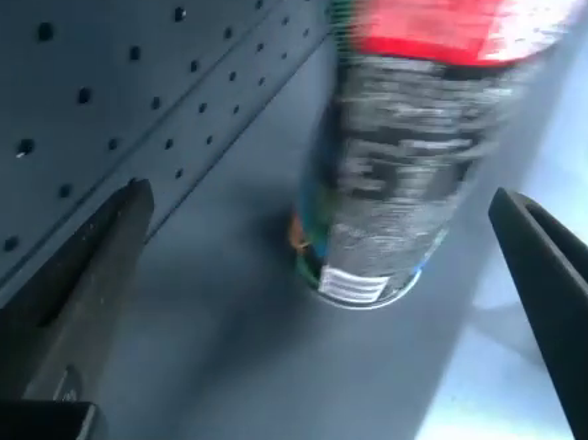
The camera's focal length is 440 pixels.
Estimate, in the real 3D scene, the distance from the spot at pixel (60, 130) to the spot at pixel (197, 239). 8.9 centimeters
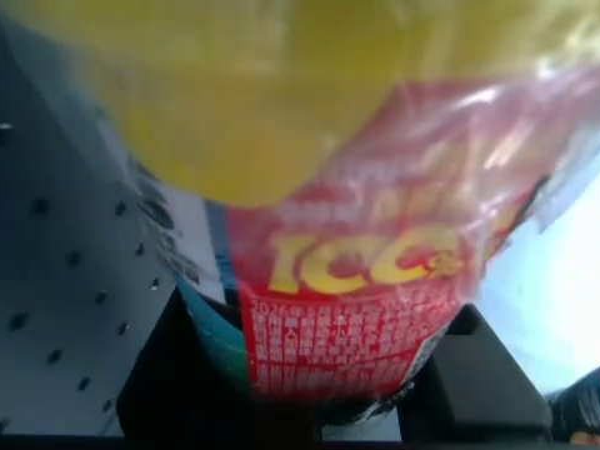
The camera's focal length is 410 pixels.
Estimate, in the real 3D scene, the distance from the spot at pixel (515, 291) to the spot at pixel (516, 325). 2.9 centimeters
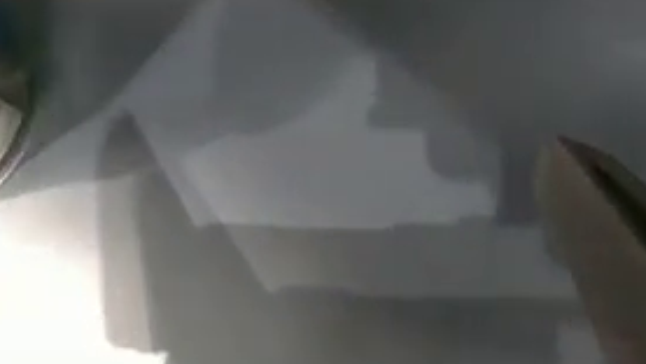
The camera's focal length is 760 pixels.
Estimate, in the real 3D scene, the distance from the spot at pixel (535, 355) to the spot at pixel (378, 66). 8.3 centimeters
